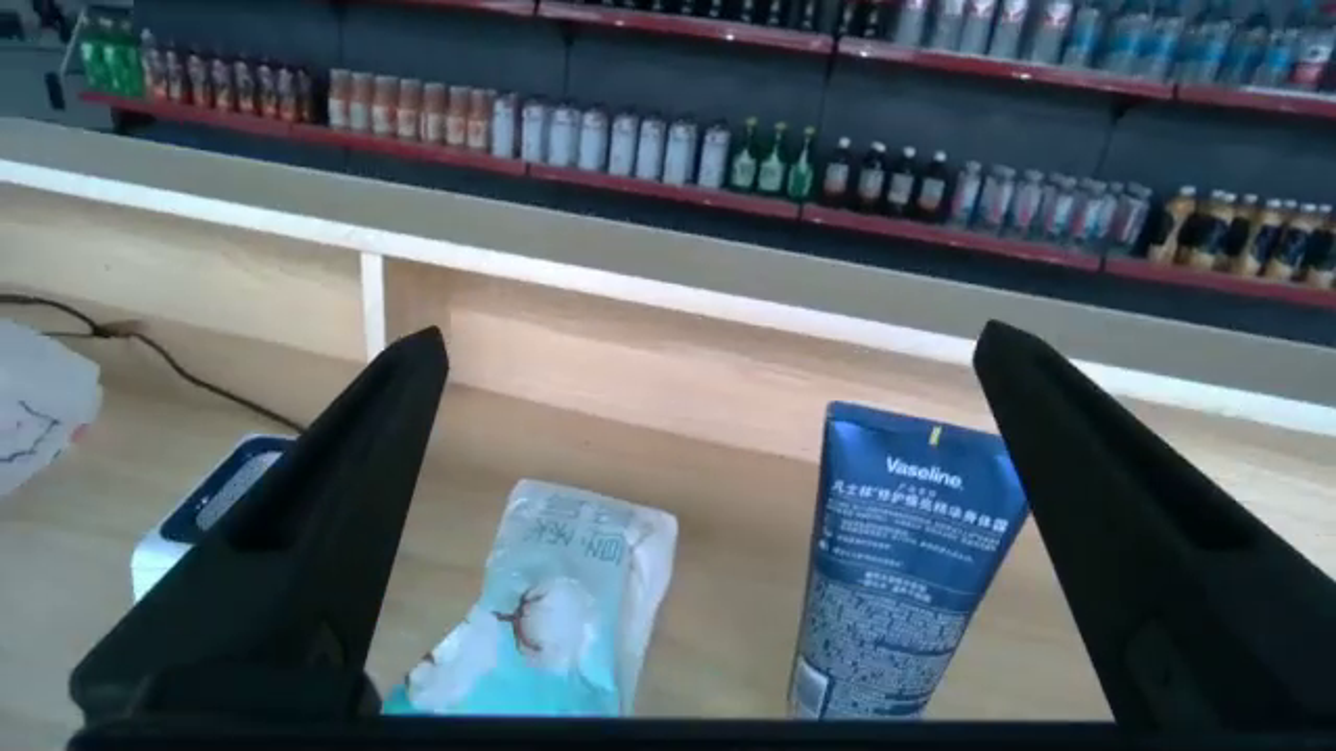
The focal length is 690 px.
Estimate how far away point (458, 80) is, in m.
2.02
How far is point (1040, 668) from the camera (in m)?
0.43
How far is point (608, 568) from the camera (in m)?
0.35
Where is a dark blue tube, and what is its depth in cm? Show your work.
Pixel: (921, 497)
Opposite edges: (811, 558), (987, 582)
Apparent span = sqrt((987 - 811)^2 + (582 - 558)^2) = 178 px
True span: about 7.0 cm
Depth = focal length * true span / apparent span = 690 * 7.0 / 178 = 27.1 cm
